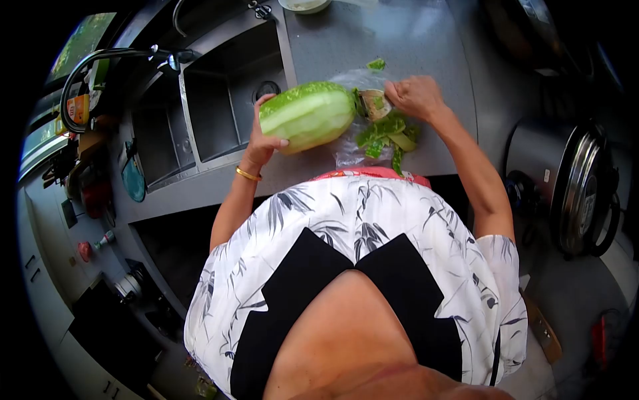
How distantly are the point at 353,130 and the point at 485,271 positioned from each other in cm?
35.4

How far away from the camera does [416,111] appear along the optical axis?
0.936 feet

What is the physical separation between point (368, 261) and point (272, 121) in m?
0.270

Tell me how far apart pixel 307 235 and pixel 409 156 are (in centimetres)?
30.9

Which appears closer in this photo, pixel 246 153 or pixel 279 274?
pixel 279 274

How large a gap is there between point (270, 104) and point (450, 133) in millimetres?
299

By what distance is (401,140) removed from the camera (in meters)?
0.374

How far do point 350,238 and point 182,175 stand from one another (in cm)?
61.4

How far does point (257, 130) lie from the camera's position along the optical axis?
32.6 cm

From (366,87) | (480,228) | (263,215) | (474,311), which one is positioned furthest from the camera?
(366,87)

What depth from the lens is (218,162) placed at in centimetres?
50.1

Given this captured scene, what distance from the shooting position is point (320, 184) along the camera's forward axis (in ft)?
0.767

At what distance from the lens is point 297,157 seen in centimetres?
44.7

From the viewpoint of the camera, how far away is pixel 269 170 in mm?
478

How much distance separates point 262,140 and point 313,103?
0.105 m

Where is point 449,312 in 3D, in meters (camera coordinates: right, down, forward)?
(0.105, 0.089, 0.148)

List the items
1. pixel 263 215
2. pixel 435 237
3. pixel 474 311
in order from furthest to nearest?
pixel 263 215 > pixel 435 237 > pixel 474 311

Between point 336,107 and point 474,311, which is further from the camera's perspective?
point 336,107

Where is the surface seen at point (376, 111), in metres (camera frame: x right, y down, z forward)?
(0.074, -0.176, 0.320)

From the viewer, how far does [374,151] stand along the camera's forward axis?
384 millimetres

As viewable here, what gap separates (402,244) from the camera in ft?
0.614

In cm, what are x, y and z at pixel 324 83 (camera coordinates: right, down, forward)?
(-1.4, -21.5, 29.2)
